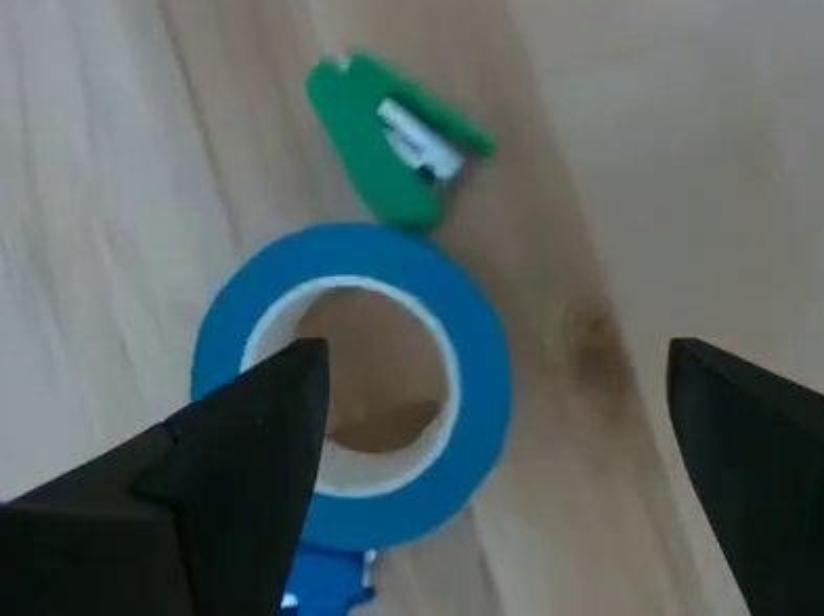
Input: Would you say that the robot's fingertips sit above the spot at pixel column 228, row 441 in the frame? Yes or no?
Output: Yes.
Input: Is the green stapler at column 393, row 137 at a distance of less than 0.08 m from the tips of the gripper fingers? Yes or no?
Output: Yes
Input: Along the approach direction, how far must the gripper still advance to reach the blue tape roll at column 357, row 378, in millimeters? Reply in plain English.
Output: Counting only the direction the gripper points, the blue tape roll at column 357, row 378 is ahead of the jaw tips by 37 mm.
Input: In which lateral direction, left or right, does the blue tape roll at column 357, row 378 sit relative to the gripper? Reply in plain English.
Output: In this image, the blue tape roll at column 357, row 378 sits on the gripper's left.
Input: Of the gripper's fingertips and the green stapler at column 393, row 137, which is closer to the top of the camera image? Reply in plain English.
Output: The green stapler at column 393, row 137 is closer to the top edge than the gripper's fingertips.
